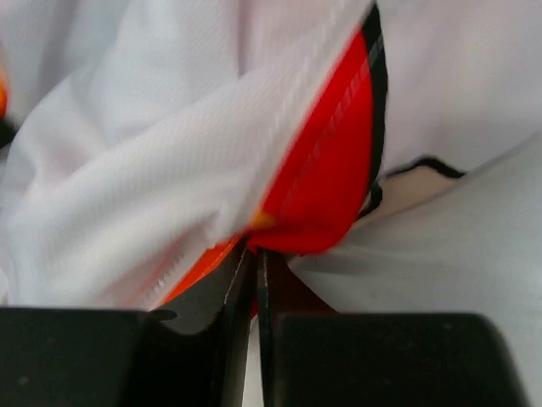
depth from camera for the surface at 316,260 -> Roughly 141 millimeters.
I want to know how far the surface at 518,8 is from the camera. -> Roughly 102 millimeters.
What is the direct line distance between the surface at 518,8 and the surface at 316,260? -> Roughly 97 millimeters.
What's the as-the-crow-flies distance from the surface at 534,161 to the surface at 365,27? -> Roughly 58 millimeters.
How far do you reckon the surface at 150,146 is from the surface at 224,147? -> Roughly 23 millimeters.
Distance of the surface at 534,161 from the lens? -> Roughly 103 millimeters.
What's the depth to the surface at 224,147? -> Roughly 114 millimeters.
